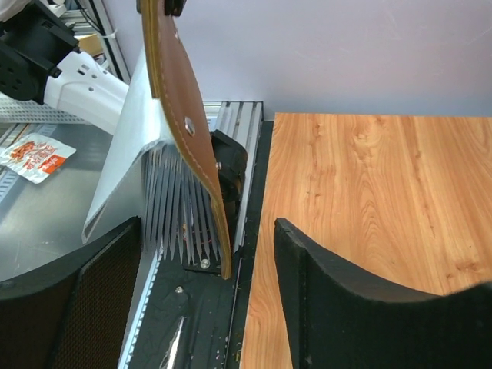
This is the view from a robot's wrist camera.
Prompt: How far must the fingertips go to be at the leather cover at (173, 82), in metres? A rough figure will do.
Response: 0.07 m

